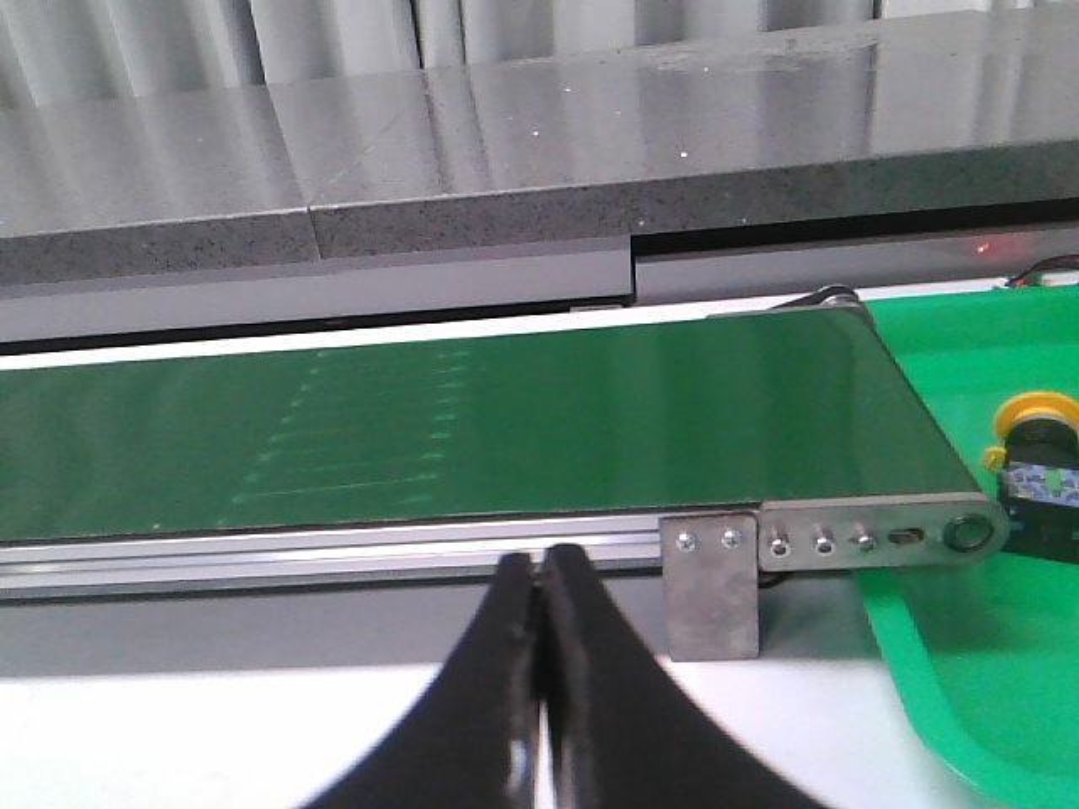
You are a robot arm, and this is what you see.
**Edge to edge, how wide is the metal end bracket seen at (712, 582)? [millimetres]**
Around 34 mm.

